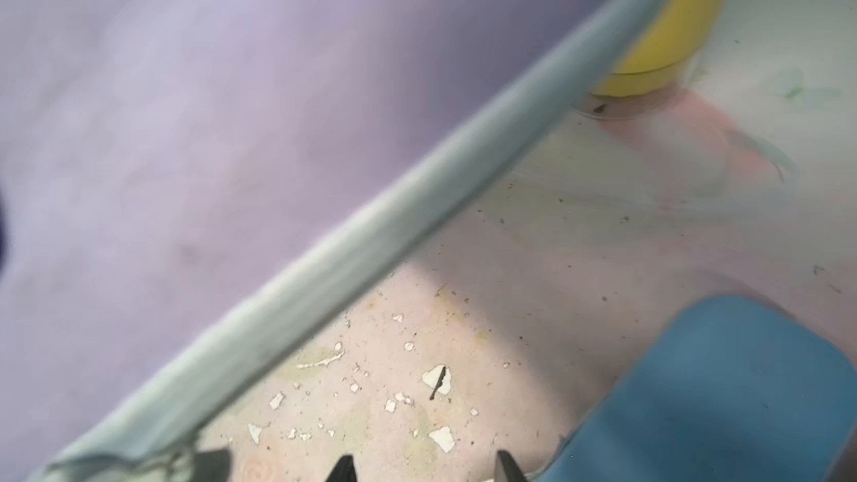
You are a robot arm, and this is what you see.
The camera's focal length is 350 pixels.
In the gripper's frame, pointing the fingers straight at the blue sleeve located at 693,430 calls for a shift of 12.9 cm right and 4.8 cm down.
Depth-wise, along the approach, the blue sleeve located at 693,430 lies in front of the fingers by 5.2 cm.
